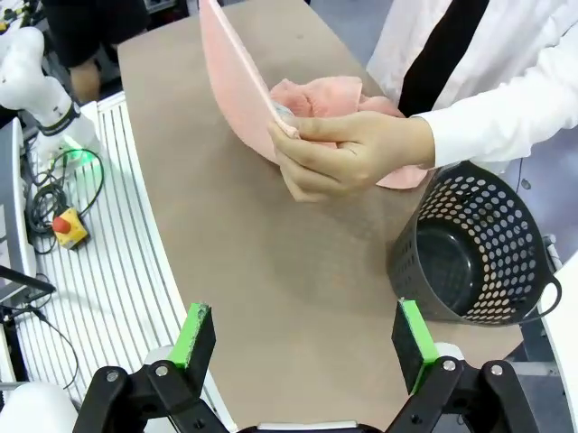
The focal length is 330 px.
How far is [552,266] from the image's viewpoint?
1466mm

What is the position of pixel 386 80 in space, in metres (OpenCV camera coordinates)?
(0.229, -0.338, 0.713)

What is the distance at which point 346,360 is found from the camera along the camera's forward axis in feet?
1.757

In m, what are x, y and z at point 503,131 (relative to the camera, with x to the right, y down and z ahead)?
(0.255, -0.108, 0.324)

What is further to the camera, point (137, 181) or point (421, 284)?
point (137, 181)

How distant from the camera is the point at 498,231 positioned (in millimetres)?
506

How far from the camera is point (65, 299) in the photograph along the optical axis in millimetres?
679

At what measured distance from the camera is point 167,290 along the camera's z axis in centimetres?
69.9

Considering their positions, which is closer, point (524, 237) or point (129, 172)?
point (524, 237)

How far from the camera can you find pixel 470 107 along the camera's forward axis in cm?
33.0

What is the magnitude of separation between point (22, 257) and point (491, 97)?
1.017 m

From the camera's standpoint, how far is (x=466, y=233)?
57.9 cm

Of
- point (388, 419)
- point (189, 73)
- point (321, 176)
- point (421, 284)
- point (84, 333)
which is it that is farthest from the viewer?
point (189, 73)

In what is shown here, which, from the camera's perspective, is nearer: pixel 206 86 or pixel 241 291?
pixel 241 291

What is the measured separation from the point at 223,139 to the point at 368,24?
6.683 ft

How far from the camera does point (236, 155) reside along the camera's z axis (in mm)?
668

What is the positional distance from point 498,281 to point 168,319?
2.231 ft

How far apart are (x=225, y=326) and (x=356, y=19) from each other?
237.8 cm

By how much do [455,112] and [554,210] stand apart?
2.015 metres

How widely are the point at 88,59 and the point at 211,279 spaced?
4.531 ft

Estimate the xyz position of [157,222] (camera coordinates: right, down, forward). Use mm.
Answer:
(-263, 1, 615)

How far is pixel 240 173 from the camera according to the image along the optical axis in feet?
2.143

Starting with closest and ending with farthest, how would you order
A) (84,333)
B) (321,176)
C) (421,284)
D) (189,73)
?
(321,176), (421,284), (84,333), (189,73)
